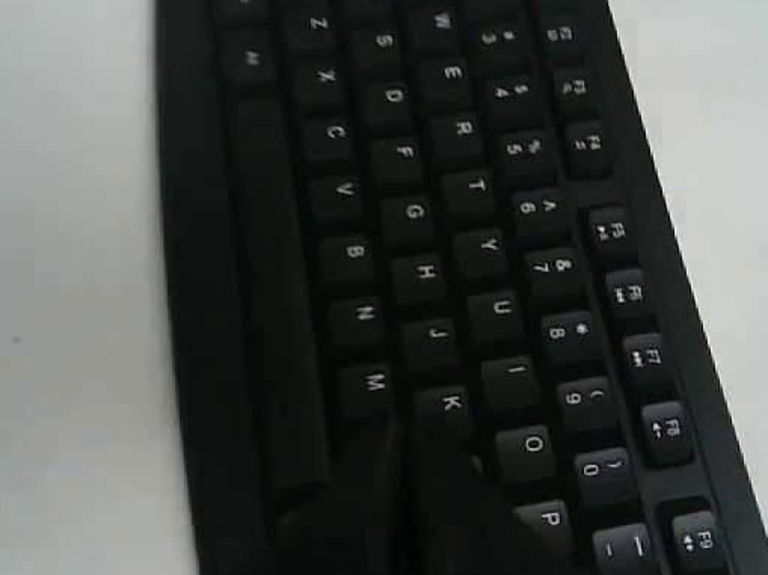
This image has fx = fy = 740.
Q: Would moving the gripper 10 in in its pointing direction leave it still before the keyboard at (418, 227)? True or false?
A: False
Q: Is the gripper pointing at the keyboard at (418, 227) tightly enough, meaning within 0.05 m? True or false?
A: True
